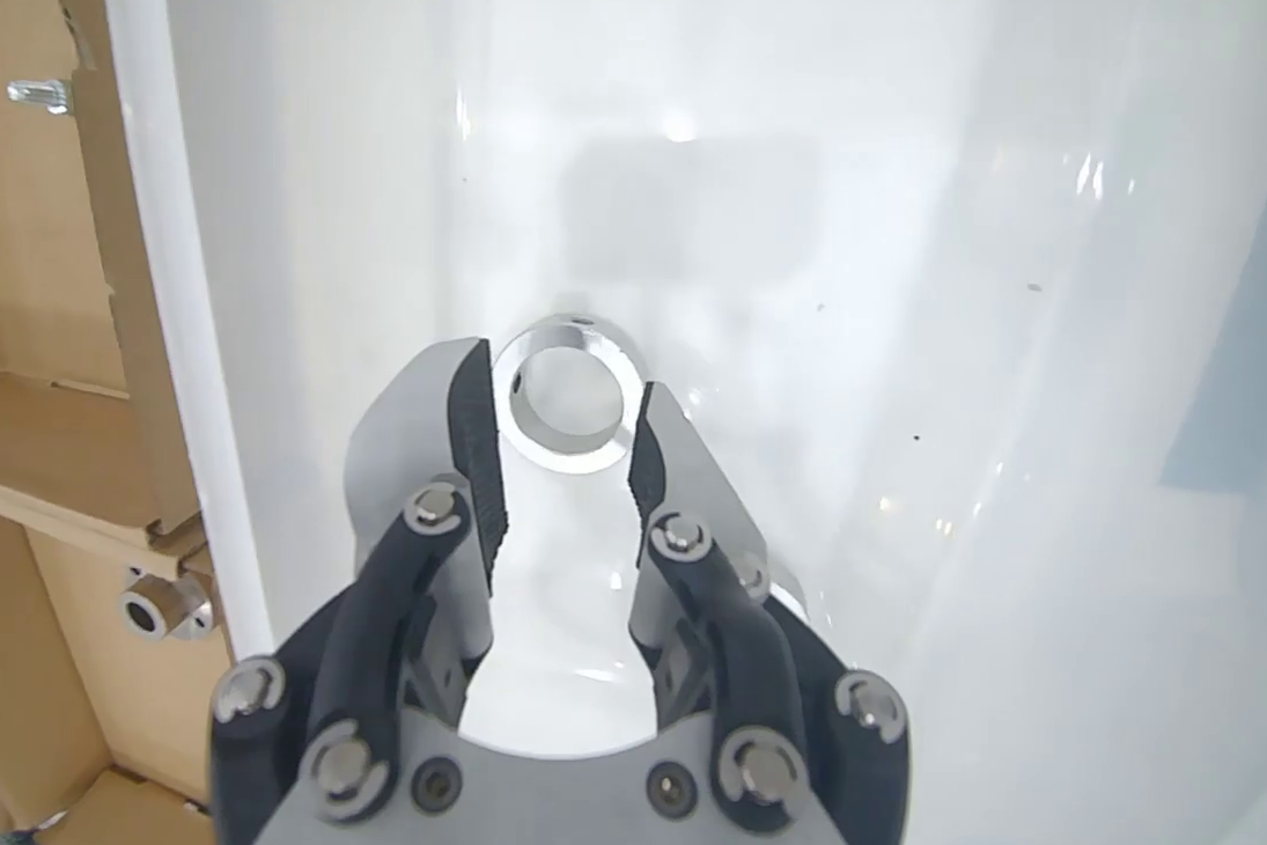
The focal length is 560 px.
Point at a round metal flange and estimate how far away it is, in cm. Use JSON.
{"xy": [532, 436], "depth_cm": 18.4}
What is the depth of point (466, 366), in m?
0.120
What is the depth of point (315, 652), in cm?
7.5
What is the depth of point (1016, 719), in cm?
18.8
